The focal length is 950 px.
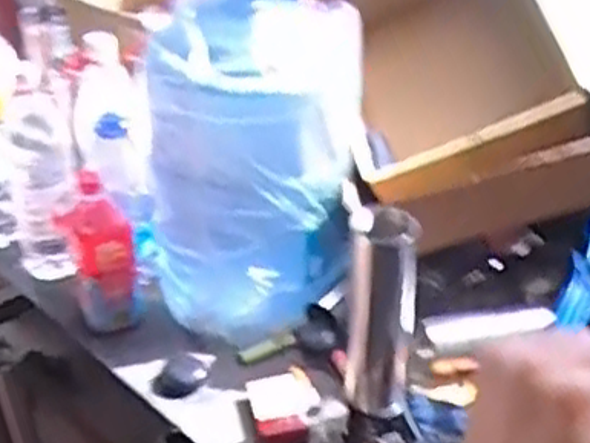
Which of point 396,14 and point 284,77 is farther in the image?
point 396,14

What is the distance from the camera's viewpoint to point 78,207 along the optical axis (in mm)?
1268

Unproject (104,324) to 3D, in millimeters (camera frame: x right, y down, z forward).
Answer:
(-258, 139, 1278)

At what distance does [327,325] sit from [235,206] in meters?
0.22

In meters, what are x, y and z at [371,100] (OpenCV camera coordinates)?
(0.122, -0.192, 1.529)

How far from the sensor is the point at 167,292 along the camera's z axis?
132.6 centimetres

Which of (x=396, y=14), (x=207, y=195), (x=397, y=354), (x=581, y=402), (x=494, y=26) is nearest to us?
(x=581, y=402)

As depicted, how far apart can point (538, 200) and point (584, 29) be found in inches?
10.11

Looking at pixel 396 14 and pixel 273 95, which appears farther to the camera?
pixel 396 14

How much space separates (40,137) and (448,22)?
2.188ft

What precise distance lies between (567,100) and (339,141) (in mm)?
277

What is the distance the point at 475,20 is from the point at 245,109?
61.1 centimetres

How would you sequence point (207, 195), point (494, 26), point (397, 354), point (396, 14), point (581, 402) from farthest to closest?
point (494, 26) → point (396, 14) → point (207, 195) → point (397, 354) → point (581, 402)

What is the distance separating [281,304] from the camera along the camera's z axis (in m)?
1.25

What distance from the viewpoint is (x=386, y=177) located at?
1207 mm

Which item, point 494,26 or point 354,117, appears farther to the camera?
point 494,26

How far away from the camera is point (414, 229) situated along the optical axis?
3.186 feet

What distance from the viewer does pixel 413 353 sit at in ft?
3.64

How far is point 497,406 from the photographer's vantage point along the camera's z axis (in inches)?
13.62

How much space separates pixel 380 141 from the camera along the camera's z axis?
1250 millimetres

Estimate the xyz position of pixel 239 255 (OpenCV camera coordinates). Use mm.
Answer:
(-70, 43, 1201)

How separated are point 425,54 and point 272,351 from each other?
1.917 feet

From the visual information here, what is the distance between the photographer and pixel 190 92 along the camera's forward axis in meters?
1.08
